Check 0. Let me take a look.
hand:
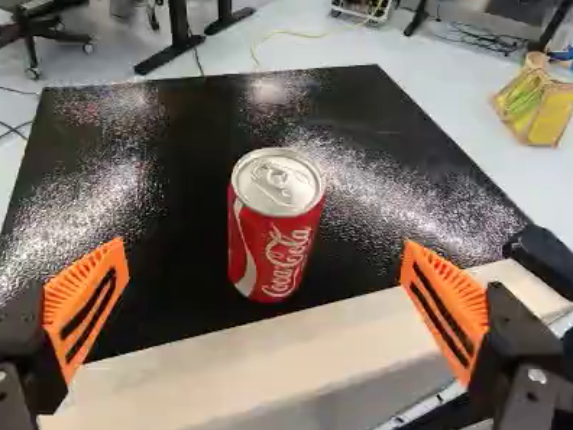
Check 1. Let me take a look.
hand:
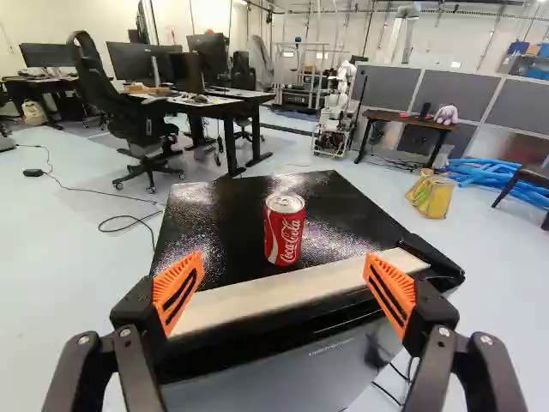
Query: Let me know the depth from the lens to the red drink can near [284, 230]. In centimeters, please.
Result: Estimated at 28.0 centimeters.
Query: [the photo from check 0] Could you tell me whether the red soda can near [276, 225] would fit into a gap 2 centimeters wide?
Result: no
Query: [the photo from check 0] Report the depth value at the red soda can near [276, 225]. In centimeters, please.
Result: About 19.2 centimeters from the camera.
